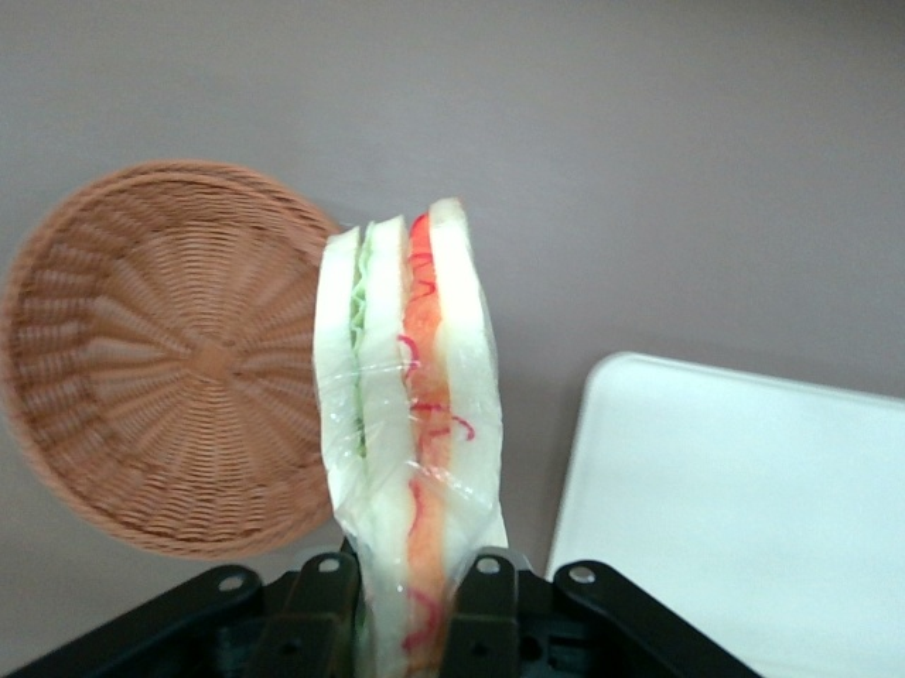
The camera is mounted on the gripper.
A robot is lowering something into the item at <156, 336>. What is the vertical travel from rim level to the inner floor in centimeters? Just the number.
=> 4
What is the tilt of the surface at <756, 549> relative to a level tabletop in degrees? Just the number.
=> 0
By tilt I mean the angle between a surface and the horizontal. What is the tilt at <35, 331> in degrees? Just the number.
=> 53
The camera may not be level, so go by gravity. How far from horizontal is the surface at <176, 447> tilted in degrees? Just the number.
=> 4
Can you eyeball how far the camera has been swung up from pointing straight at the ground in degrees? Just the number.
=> 6
